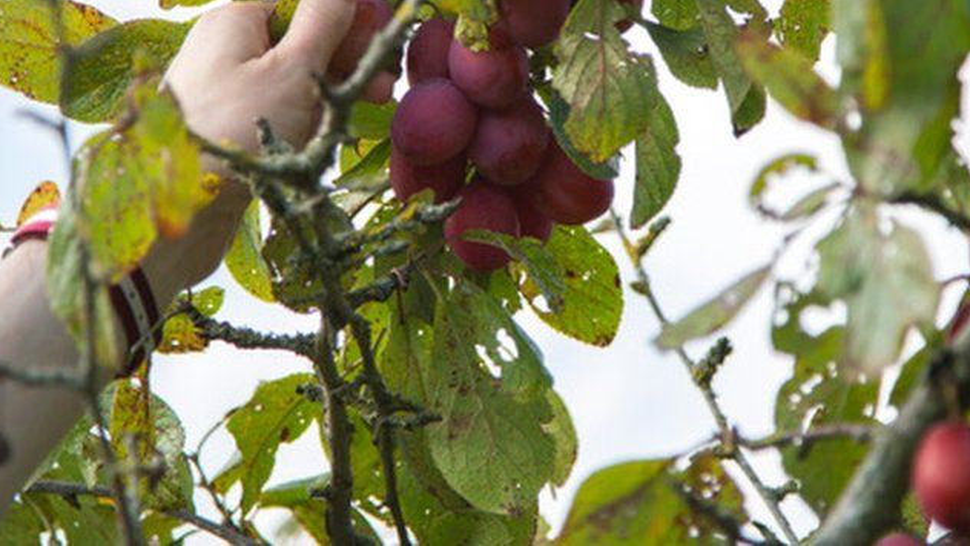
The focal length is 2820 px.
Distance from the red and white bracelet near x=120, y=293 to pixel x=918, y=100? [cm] approx. 41.5 centimeters
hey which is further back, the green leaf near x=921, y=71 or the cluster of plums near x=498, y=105 the cluster of plums
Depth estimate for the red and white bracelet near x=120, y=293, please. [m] approx. 1.078 meters
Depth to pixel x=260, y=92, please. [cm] approx. 110.6 centimeters
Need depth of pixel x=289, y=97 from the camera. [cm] approx. 111.2 centimeters
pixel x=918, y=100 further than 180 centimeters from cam no
